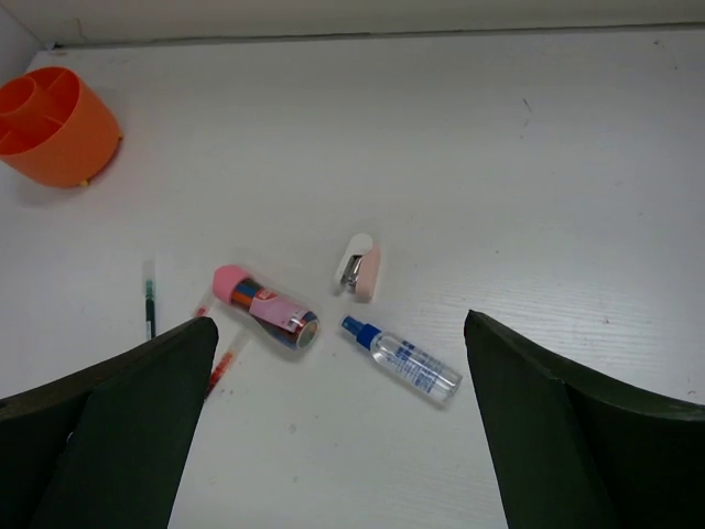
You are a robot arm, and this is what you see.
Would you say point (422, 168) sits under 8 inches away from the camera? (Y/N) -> N.
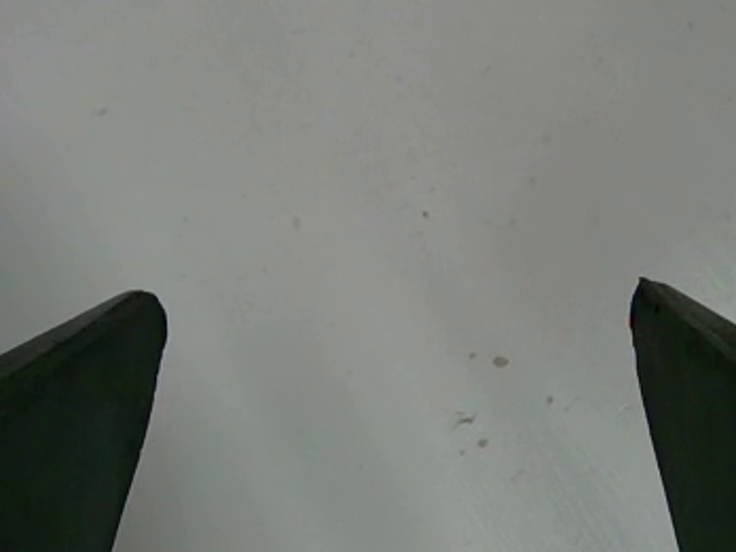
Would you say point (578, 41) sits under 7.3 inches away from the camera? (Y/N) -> N.
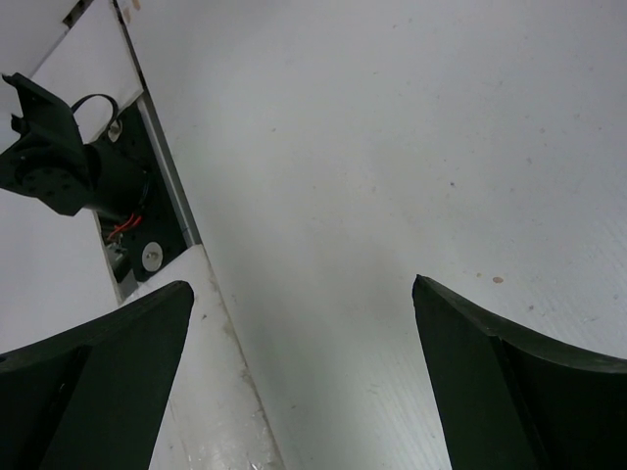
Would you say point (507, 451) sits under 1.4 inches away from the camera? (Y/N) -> N.
